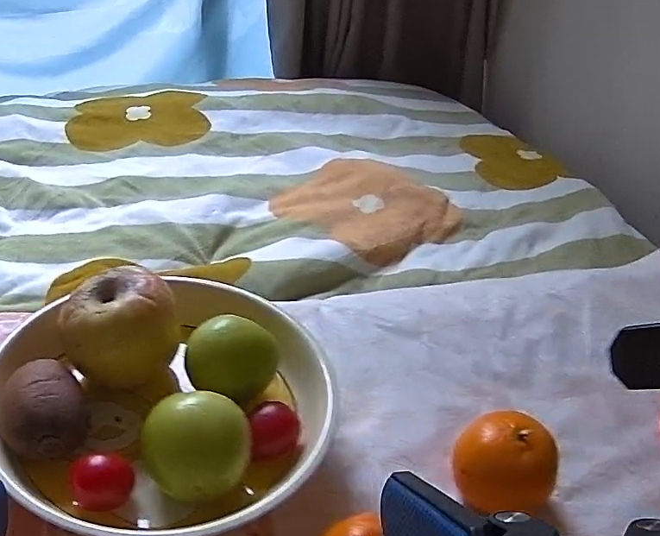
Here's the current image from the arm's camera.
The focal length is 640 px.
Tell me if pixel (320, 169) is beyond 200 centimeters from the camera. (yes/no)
No
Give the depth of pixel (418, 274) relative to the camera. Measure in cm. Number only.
86.8
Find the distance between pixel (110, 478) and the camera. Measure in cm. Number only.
28.3
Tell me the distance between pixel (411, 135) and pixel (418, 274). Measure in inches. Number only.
17.7
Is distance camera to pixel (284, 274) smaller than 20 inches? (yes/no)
No
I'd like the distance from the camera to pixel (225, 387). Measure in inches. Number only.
13.4
